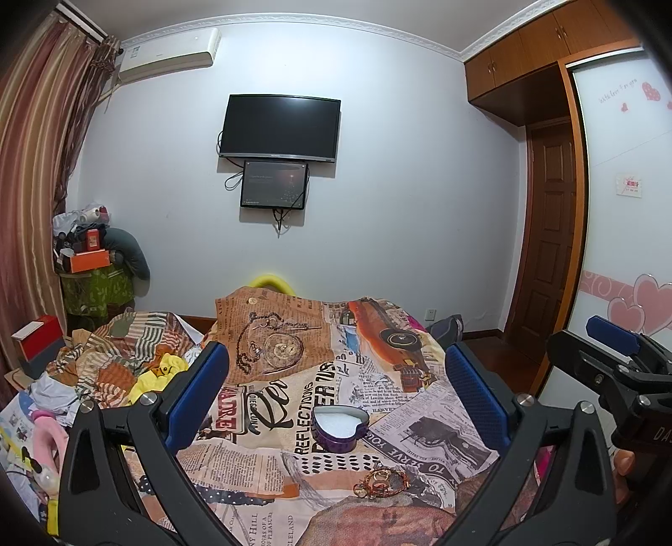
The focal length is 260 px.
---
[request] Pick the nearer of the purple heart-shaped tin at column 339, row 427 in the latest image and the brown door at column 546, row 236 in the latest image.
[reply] the purple heart-shaped tin
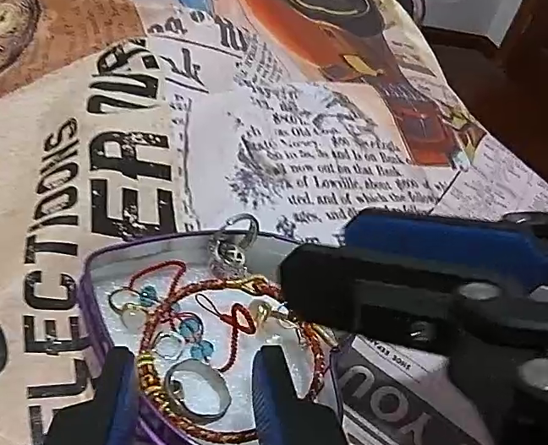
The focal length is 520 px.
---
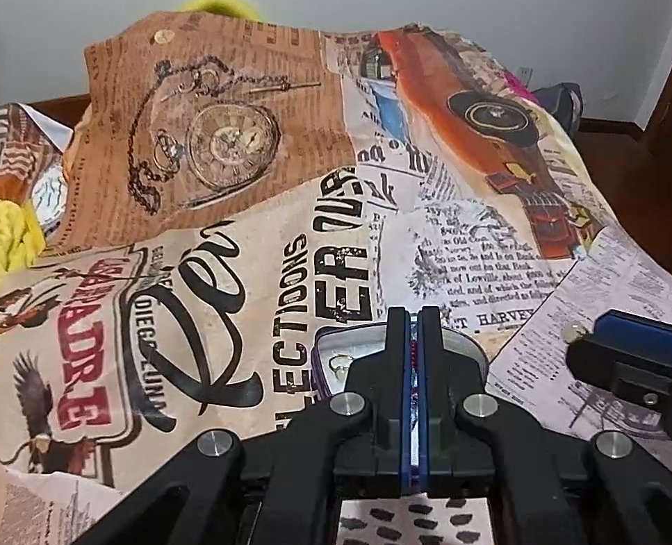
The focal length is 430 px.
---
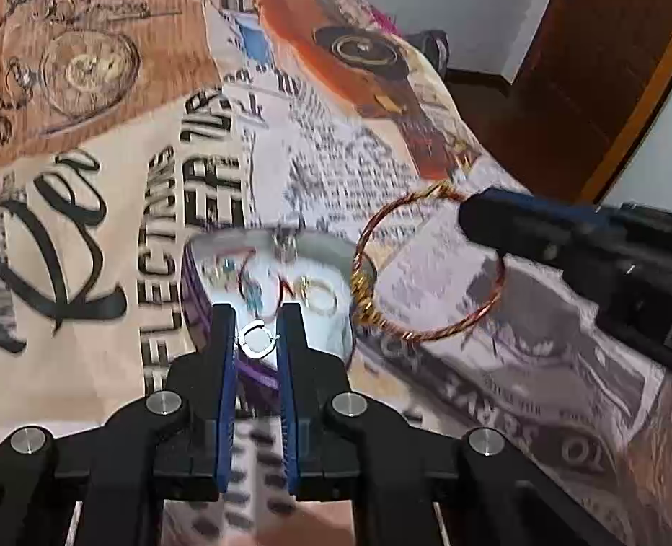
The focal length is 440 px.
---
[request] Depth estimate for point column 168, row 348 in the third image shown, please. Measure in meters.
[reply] 0.28 meters
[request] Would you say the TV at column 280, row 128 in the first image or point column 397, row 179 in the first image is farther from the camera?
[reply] point column 397, row 179 in the first image
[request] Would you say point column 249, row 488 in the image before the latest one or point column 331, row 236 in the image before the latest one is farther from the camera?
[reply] point column 331, row 236 in the image before the latest one
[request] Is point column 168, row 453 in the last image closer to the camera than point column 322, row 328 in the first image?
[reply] yes
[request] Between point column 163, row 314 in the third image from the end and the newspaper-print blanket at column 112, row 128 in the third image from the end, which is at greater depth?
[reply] the newspaper-print blanket at column 112, row 128 in the third image from the end
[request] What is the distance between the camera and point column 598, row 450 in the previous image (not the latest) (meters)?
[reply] 0.06 meters
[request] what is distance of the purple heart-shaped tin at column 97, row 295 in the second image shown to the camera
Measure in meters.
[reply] 0.16 meters
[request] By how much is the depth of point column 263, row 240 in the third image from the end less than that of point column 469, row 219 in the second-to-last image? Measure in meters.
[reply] 0.17 meters
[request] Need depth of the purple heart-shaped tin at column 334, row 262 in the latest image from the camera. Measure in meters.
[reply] 0.25 meters
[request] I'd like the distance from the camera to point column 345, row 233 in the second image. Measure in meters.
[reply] 0.14 meters
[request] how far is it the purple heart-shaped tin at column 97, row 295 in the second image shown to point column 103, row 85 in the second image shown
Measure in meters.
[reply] 0.17 meters
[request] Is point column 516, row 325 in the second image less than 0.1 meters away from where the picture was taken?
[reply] yes
